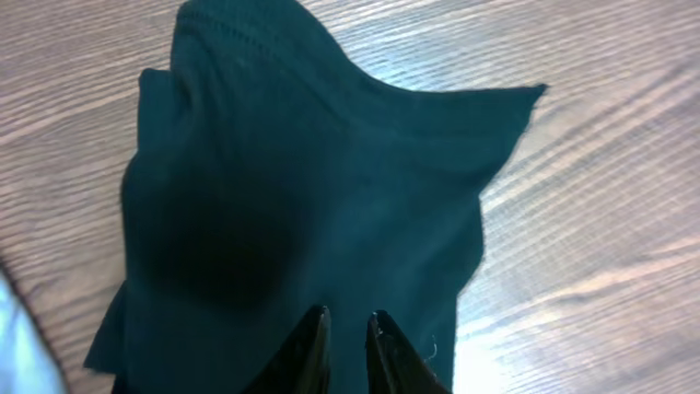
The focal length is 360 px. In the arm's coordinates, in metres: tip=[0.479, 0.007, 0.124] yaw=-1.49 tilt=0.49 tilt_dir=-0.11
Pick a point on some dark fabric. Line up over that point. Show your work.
Dark fabric: at (310, 171)
Going straight down, the gripper lands at: (328, 257)
Gap right in the picture ~ -0.013 m
Gap up in the picture ~ 0.053 m
Picture right, in the arm's axes = (cos(yaw), sin(yaw)) = (cos(-1.49), sin(-1.49)) = (0.081, -0.997)
Picture up, in the arm's axes = (-sin(yaw), cos(yaw)) = (0.997, 0.081)
Move = gap right * picture right + gap up * picture up = -0.013 * (0.081, -0.997) + 0.053 * (0.997, 0.081) = (0.052, 0.017) m
New position = tip + move = (0.479, 0.007) + (0.052, 0.017) = (0.531, 0.024) m
Distance to move = sqrt(0.052**2 + 0.017**2) = 0.055 m
Lined up before moving (within 0.02 m)? 0.055 >= 0.02, so no
